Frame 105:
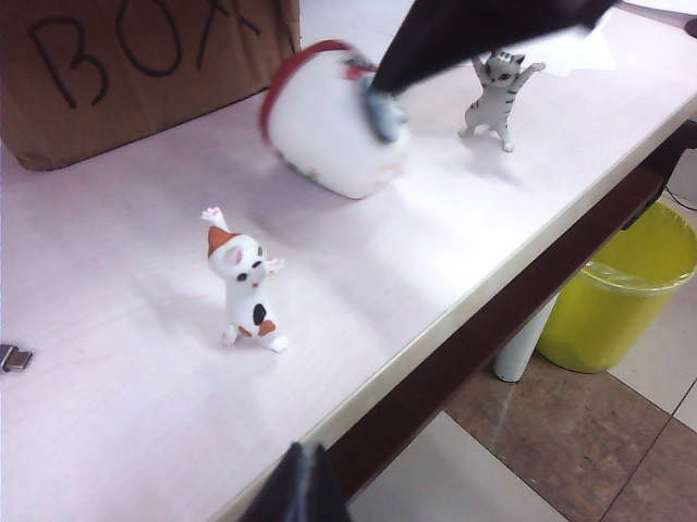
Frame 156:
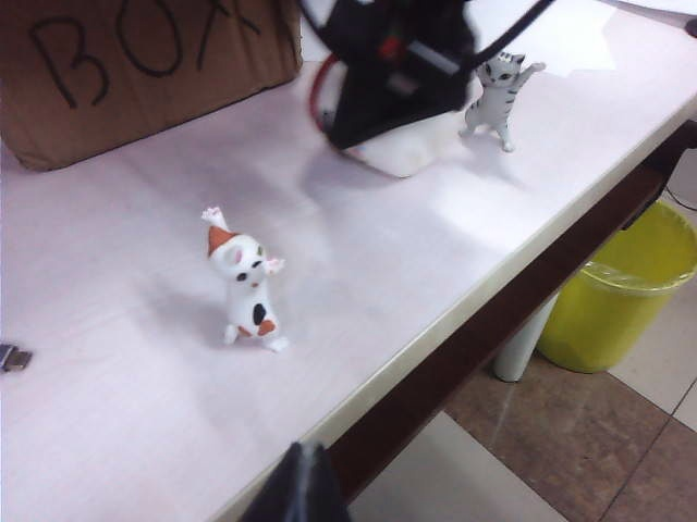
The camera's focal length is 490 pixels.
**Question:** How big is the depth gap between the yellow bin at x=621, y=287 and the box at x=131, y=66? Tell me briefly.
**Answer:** I'd say 54.5 centimeters.

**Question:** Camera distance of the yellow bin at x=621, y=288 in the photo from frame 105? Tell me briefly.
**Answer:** Estimated at 82.8 centimeters.

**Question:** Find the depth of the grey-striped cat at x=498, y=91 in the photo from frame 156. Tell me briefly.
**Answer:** That's 27.2 centimeters.

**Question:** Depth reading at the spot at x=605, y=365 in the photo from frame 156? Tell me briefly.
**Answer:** Close to 101.7 centimeters.

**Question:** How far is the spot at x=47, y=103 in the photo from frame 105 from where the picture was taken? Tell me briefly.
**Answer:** Looks like 26.9 centimeters.

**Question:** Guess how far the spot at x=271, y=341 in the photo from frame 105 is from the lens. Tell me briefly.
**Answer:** The spot at x=271, y=341 in the photo from frame 105 sits about 20.3 centimeters away.

